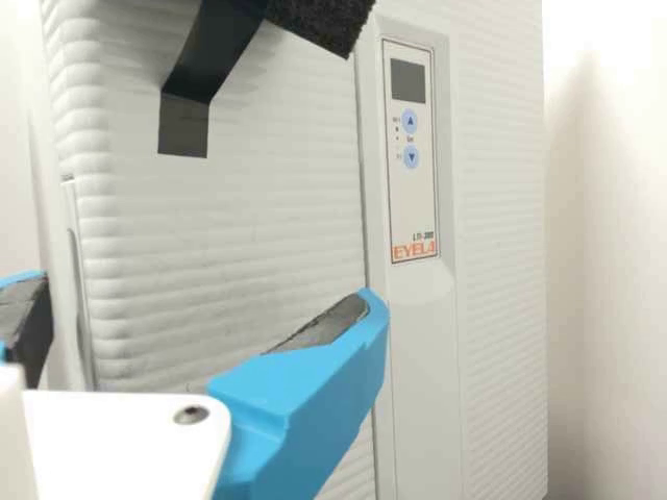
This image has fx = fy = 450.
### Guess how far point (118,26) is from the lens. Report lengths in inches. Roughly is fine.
roughly 6 inches

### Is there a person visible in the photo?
No, there is no person in view.

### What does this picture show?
A gripper with blue fingers is in front of a pale, ridged appliance that has a narrow control panel and a black strap stuck to it.

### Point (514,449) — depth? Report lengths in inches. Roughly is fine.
roughly 11 inches

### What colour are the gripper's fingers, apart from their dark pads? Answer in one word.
Blue

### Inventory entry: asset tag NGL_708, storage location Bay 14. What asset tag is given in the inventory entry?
The asset tag is NGL_708.

